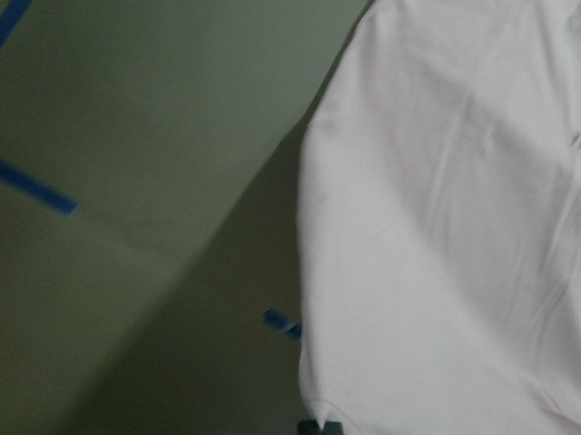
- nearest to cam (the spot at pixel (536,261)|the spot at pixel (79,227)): The spot at pixel (79,227)
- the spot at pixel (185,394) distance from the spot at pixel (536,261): 11.6 inches
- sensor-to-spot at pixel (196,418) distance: 11.6 inches
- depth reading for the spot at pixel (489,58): 13.1 inches
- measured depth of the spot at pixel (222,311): 11.7 inches
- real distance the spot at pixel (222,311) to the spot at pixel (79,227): 4.3 inches
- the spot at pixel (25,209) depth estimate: 10.6 inches
